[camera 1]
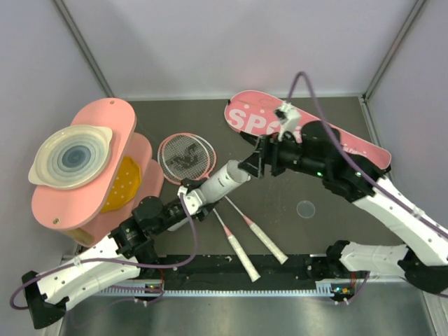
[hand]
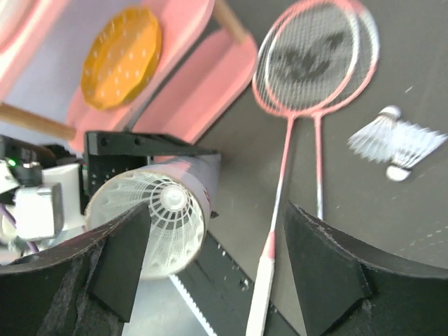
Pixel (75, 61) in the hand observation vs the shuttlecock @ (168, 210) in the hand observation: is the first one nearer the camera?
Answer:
No.
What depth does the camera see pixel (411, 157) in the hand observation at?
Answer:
Approximately 14.7 inches.
